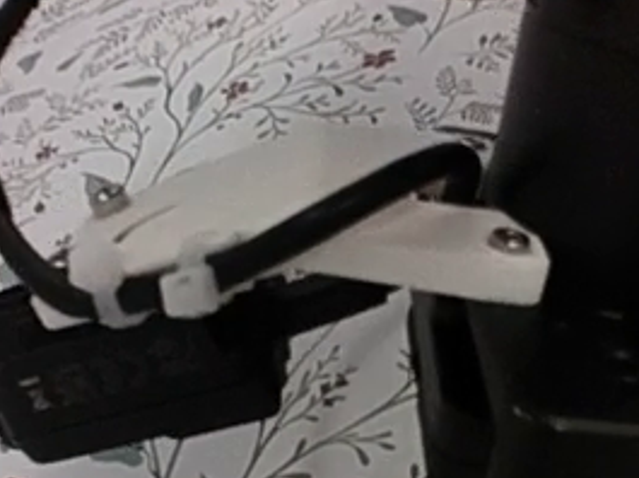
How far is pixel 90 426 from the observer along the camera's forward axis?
0.408 ft

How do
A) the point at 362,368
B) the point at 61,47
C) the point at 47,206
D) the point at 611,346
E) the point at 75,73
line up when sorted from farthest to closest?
the point at 61,47
the point at 75,73
the point at 47,206
the point at 362,368
the point at 611,346

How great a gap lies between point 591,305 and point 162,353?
6.2 centimetres

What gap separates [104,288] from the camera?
0.360ft

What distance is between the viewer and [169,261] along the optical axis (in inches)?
4.29

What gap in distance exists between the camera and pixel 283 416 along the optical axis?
0.261 metres

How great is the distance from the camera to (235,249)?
0.344ft

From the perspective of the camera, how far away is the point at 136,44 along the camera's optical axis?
50.1 cm

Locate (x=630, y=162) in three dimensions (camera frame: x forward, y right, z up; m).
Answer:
(0.101, 0.040, 0.010)

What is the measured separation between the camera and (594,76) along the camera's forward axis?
10.1 cm

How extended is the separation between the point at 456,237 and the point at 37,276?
0.060 m

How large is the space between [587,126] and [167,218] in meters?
0.060

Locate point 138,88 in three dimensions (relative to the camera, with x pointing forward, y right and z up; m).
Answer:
(0.455, -0.102, 0.086)

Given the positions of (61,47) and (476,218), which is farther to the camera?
(61,47)

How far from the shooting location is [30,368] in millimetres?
119

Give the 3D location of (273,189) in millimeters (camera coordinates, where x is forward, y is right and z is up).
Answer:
(116, -6, 7)

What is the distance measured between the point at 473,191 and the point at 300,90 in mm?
305

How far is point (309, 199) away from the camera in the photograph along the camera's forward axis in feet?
0.365

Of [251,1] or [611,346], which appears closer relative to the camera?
[611,346]

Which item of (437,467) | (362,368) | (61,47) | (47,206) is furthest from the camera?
(61,47)

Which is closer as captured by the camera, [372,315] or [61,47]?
[372,315]

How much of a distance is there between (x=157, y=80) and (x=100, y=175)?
86mm
